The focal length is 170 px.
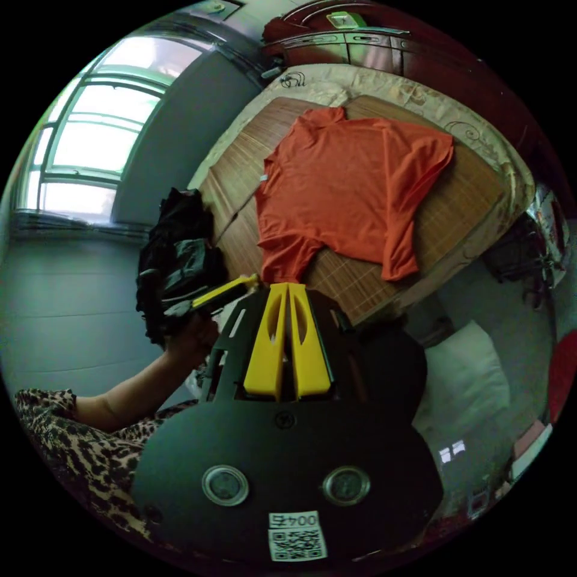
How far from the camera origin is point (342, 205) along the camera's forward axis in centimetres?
45.0

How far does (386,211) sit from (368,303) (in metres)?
0.26

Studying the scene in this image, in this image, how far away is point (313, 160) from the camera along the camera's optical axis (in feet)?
1.62

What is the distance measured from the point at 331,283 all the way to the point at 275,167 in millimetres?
529

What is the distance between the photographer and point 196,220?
788mm

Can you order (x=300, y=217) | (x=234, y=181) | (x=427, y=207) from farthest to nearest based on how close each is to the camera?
(x=234, y=181) > (x=300, y=217) > (x=427, y=207)

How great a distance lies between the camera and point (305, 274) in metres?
0.52

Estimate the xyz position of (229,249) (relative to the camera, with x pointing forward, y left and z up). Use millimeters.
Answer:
(730, 278, 197)

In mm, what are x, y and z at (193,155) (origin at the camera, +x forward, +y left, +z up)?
(1271, 1039, 1479)

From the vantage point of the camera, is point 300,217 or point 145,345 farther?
point 145,345

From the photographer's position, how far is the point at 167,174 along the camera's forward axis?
4.174 ft

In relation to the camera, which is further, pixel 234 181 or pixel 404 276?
pixel 234 181

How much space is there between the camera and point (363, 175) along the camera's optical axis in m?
0.41

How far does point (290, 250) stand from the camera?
535mm

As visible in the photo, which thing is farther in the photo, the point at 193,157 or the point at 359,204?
the point at 193,157

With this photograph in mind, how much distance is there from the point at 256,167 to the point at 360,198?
529mm

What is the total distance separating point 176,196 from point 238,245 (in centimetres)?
62.0

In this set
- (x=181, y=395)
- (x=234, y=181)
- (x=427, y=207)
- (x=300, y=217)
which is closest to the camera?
(x=427, y=207)

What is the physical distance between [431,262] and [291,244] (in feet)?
1.37

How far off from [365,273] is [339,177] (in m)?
0.32

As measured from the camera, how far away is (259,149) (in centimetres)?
64.1

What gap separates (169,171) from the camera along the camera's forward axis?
49.66 inches

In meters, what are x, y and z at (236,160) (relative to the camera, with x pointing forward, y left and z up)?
(0.736, 0.296, 0.734)
